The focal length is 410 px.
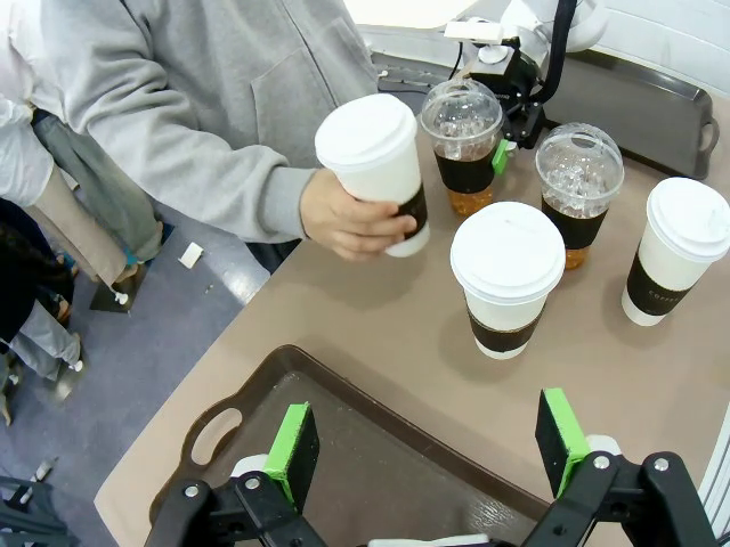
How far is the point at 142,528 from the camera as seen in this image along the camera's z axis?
1.319ft

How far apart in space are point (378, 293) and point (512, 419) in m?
0.22

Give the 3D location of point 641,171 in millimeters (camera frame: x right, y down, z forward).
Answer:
(406, -158, 496)

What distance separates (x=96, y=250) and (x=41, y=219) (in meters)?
0.32

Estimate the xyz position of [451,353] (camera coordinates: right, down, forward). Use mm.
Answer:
(94, 81, 440)

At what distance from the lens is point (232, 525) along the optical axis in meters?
0.09

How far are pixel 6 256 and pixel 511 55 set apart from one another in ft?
6.58

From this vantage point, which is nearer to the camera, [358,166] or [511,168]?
[358,166]

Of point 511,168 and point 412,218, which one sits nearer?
point 412,218

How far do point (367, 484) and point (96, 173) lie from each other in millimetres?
1810

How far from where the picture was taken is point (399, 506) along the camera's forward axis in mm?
364

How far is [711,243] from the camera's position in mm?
250

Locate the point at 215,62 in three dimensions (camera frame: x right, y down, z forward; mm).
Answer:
(-190, -277, 452)

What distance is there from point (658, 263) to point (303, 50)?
19.96 inches

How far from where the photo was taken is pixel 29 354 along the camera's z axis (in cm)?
153.8

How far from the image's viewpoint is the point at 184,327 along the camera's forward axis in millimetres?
1673

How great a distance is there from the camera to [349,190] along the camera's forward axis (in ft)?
1.21

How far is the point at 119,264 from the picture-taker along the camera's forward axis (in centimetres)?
180.7

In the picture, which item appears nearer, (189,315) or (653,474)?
(653,474)

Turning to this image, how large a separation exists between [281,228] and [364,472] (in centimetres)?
26.9

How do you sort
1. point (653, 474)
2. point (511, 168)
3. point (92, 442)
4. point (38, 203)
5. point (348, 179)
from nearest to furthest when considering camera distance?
point (653, 474) → point (348, 179) → point (511, 168) → point (38, 203) → point (92, 442)

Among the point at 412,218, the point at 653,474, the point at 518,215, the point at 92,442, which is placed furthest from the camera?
the point at 92,442

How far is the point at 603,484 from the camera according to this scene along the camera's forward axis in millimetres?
74
